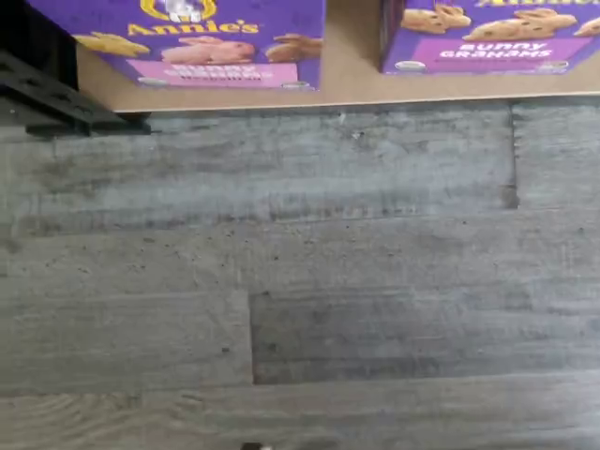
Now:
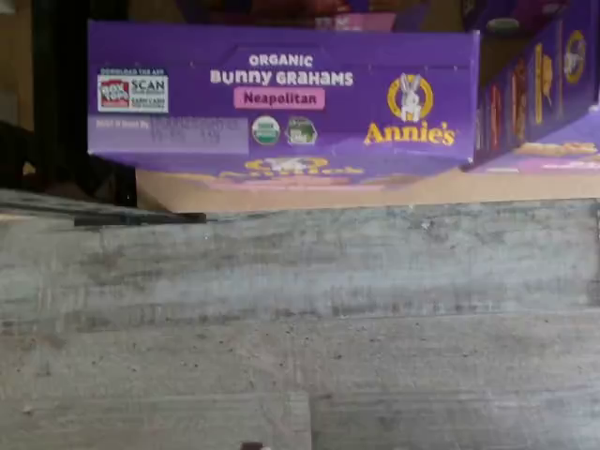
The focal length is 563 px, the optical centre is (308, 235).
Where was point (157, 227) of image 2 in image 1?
[106, 138]
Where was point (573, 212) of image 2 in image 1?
[490, 122]
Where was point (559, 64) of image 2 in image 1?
out of view
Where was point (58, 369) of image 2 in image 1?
[14, 271]
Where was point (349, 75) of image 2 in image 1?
out of view
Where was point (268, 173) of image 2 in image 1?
[172, 32]
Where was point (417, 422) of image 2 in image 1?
[347, 316]
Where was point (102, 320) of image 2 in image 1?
[55, 225]
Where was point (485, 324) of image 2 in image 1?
[409, 227]
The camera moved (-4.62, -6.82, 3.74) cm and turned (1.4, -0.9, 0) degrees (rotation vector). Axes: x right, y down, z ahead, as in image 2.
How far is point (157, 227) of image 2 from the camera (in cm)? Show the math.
In image 1: (106, 138)
Lens distortion: small
With the camera's turn undone = (106, 138) rotated by (-1.4, 0.9, 0) degrees = (117, 153)
Shift in y = 153 - 227 = -74 px
Pixels from centre = 153 - 235 = -82 px
Depth = (focal length × move down - pixels from centre × move ahead) / shift = (563 × (-6.82) - (-82) × 3.74) / (-74) = (-3839.66 - (-306.68)) / (-74) = -3532.98 / (-74) = 47.7 cm
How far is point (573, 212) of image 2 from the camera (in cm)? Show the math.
In image 1: (490, 122)
Lens distortion: small
With the camera's turn undone = (490, 122) rotated by (-1.4, 0.9, 0) degrees = (499, 136)
Shift in y = 136 - 212 = -76 px
Pixels from centre = 136 - 235 = -99 px
Depth = (focal length × move down - pixels from centre × move ahead) / shift = (563 × (-6.82) - (-99) × 3.74) / (-76) = (-3839.66 - (-370.26)) / (-76) = -3469.4 / (-76) = 45.6 cm
